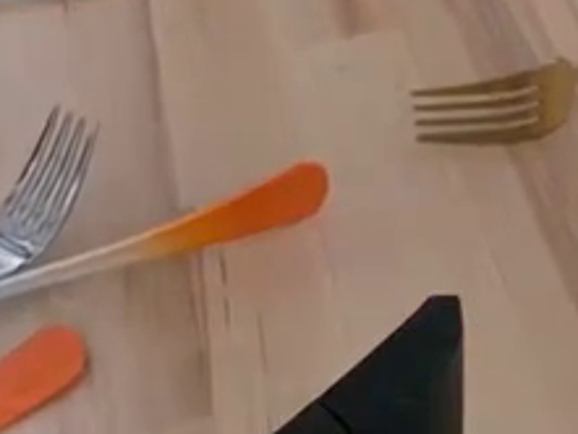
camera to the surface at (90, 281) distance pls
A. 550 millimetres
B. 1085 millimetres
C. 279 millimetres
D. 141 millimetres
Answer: C
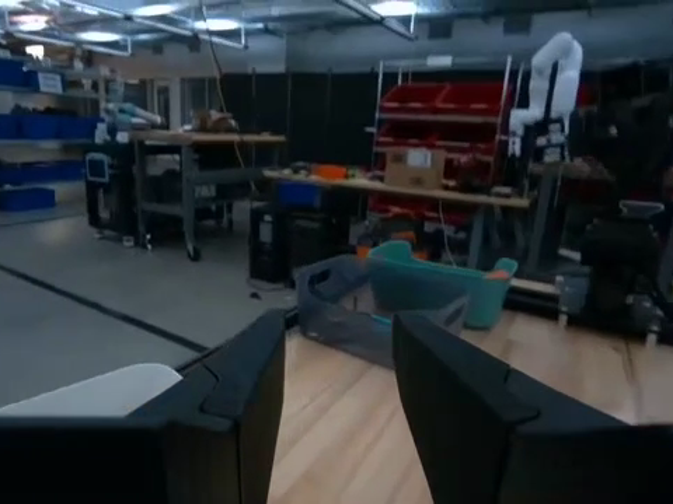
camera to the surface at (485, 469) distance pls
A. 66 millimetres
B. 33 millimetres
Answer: A
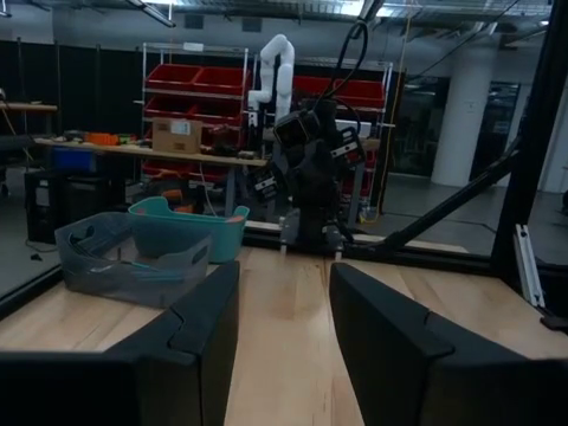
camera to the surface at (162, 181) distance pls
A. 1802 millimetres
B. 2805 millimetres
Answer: B
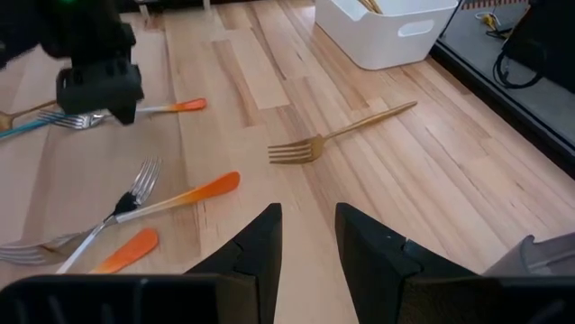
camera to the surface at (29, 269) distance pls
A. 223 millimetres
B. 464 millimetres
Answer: A
